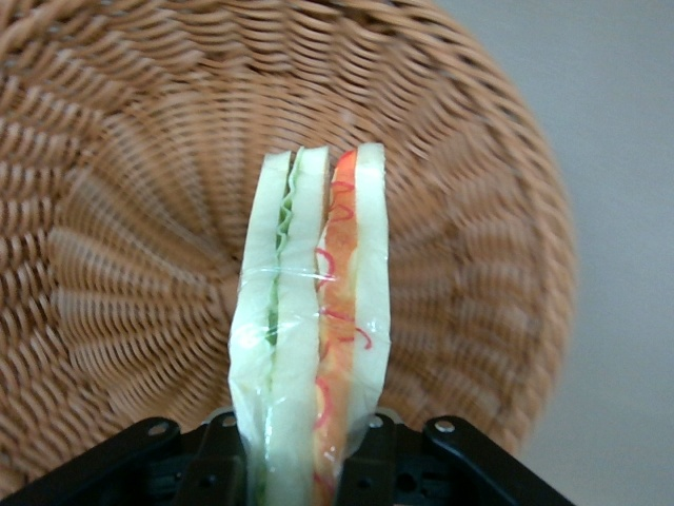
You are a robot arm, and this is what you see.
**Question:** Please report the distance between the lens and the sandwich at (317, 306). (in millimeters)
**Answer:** 122 mm.

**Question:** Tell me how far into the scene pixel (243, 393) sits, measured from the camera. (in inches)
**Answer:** 4.4 in.

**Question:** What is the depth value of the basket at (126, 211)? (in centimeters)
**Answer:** 20.6 cm.

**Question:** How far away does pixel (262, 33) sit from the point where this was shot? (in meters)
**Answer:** 0.174 m.

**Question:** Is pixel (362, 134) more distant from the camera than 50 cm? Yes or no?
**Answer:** No.

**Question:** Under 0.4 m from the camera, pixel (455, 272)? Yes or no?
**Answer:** Yes.

